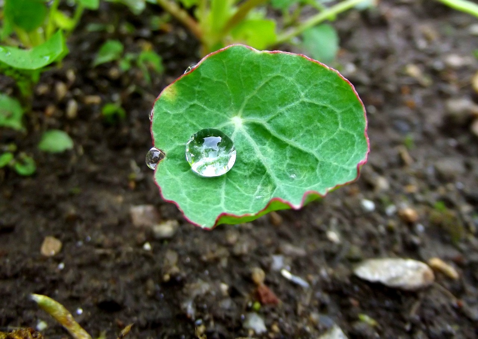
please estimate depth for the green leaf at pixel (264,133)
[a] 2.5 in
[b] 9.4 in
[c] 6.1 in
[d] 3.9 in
[d]
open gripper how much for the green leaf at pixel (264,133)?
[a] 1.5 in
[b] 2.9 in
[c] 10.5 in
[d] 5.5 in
[a]
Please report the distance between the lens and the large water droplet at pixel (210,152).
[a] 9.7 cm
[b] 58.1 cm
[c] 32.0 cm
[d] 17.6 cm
[a]
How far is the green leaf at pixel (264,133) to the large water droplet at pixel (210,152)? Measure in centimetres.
1.1 cm
